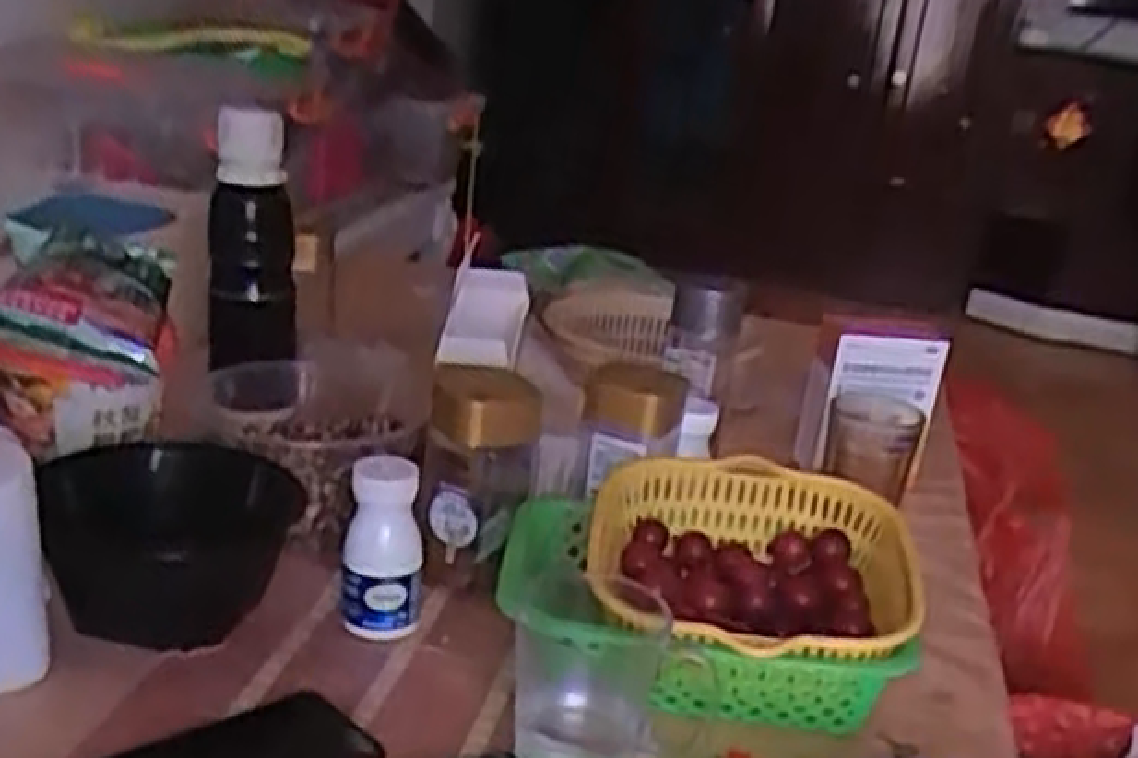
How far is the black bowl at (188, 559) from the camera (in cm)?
81.5
